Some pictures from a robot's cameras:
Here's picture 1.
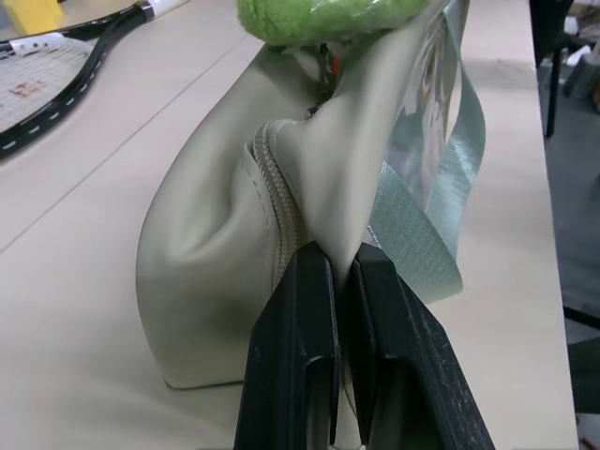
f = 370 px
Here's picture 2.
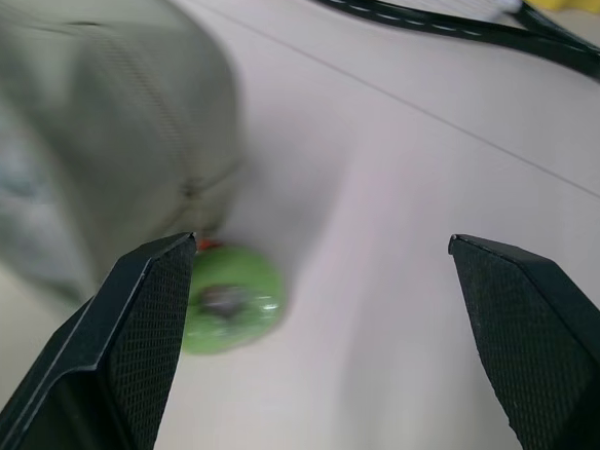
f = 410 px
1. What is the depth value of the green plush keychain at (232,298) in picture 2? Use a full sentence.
The camera's distance to the green plush keychain at (232,298) in picture 2 comes out to 23.5cm.
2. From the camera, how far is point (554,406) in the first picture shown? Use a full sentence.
The estimated depth of point (554,406) in the first picture shown from the camera is 19.0cm.
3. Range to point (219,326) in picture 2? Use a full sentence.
The range from the camera to point (219,326) in picture 2 is 22.4cm.
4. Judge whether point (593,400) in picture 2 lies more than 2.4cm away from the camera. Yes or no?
Yes.
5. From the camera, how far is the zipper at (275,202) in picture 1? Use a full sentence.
The z-distance from the camera to the zipper at (275,202) in picture 1 is 10.3cm.
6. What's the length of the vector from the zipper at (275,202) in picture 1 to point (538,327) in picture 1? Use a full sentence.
A straight line from the zipper at (275,202) in picture 1 to point (538,327) in picture 1 would be 20.0cm long.
